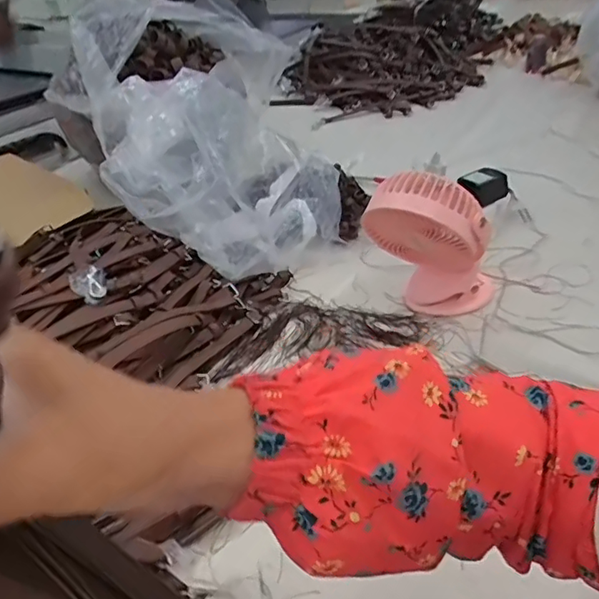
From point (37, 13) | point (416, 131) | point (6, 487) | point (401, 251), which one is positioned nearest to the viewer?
point (6, 487)

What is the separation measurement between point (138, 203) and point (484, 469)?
0.572m

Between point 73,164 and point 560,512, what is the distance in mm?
1157

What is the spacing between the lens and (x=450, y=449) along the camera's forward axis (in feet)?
0.784

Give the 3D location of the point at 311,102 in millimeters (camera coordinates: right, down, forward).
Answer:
(29, -480, 1301)

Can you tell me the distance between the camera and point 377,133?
1.228 m

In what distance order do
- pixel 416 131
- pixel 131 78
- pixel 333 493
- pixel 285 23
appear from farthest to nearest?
pixel 285 23 → pixel 416 131 → pixel 131 78 → pixel 333 493

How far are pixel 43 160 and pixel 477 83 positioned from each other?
984 millimetres

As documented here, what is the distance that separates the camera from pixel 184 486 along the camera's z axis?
0.657 feet

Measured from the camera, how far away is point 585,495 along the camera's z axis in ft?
0.851

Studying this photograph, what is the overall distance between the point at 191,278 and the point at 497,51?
39.47 inches

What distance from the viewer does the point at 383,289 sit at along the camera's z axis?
0.728 m

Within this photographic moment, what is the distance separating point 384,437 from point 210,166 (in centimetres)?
52.6

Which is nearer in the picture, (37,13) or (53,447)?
(53,447)

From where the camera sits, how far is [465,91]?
3.950 ft

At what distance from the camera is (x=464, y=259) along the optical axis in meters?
0.623

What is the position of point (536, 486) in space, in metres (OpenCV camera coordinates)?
(0.115, 0.091, 0.260)

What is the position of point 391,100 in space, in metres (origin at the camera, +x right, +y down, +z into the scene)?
(0.208, -0.451, 1.206)

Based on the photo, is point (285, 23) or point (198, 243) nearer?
point (198, 243)

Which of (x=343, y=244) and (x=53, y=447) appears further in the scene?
(x=343, y=244)

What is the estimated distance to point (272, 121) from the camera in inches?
49.77

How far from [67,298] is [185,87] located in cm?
30.9

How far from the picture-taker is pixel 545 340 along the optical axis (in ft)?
2.011
